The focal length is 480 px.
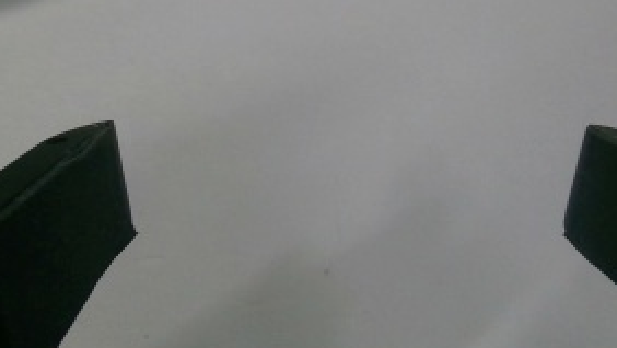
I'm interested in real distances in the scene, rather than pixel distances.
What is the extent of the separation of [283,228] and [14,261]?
0.310ft

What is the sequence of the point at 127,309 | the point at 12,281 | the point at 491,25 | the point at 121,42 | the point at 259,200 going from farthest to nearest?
1. the point at 491,25
2. the point at 121,42
3. the point at 259,200
4. the point at 127,309
5. the point at 12,281

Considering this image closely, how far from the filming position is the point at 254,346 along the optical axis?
135mm

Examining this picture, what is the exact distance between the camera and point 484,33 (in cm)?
21.1

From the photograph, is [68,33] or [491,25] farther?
[491,25]

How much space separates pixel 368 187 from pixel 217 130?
0.191 ft

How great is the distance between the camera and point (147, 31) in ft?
0.64

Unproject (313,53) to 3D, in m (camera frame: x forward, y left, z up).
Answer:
(0.197, -0.002, 0.050)

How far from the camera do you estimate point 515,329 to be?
14.2cm

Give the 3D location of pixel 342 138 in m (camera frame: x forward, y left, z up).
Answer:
(0.175, -0.013, 0.013)

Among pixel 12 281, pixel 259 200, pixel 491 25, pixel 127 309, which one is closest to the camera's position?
pixel 12 281

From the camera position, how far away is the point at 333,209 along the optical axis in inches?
6.27

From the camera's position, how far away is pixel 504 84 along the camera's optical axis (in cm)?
19.5

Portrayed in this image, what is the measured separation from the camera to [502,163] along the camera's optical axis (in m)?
0.17

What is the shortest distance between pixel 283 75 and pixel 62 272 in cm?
12.9

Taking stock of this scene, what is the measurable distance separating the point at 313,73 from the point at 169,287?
0.325ft

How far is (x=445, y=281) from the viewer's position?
0.487ft

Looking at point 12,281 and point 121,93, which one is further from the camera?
point 121,93

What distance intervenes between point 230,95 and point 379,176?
6.5 centimetres

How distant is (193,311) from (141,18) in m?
0.13

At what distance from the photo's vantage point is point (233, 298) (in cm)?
14.1

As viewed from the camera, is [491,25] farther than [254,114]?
Yes

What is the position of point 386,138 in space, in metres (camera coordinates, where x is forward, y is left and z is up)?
(0.176, -0.029, 0.013)
